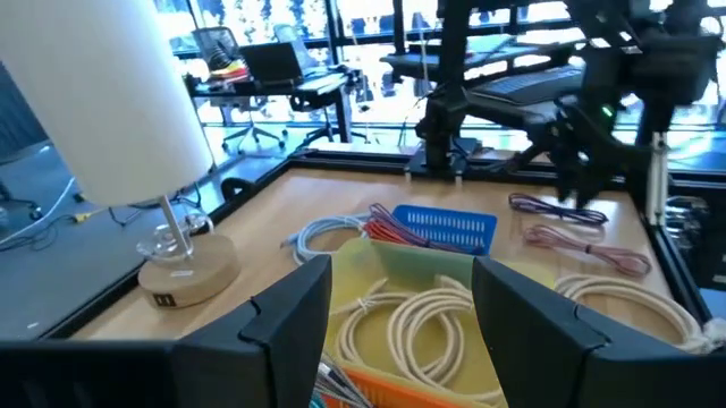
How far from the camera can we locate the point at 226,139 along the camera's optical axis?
3.696 meters

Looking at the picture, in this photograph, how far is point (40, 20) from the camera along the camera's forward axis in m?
0.336

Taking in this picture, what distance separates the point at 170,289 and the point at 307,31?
356.8 cm

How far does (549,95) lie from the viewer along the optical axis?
100.7 cm

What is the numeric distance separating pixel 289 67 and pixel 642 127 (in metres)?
2.058

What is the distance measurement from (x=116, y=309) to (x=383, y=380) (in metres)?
0.426

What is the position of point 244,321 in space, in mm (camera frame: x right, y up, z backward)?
(-22, -21, -67)

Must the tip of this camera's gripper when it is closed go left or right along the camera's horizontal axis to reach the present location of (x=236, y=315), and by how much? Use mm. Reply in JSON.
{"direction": "left", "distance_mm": 35}

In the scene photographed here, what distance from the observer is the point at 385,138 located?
3.169m

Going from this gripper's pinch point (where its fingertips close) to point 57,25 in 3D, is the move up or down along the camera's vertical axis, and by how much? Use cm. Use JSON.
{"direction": "up", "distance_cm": 19.0}

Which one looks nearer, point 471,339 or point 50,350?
point 50,350

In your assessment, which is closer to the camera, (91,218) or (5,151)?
(91,218)

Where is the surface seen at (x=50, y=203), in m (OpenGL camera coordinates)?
(-2.658, 0.037, -3.057)

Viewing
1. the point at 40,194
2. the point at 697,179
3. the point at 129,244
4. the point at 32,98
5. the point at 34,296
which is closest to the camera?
the point at 32,98

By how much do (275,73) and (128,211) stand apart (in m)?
1.605

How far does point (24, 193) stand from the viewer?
3296 mm

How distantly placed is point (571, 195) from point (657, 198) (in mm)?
157

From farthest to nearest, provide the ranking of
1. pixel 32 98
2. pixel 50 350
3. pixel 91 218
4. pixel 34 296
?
pixel 91 218, pixel 34 296, pixel 32 98, pixel 50 350

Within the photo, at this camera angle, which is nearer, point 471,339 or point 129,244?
point 471,339

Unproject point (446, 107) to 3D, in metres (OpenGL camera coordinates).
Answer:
(0.150, 0.189, -0.687)

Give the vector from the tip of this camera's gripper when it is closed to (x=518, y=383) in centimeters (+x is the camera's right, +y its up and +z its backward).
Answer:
(2.3, -1.9, 3.0)

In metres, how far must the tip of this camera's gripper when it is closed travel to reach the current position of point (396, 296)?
0.365

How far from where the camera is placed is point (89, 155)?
1.311 ft

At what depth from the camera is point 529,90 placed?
99.1cm

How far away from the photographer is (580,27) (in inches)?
17.97

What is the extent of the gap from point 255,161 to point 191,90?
103.3 centimetres

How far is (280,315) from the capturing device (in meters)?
0.069
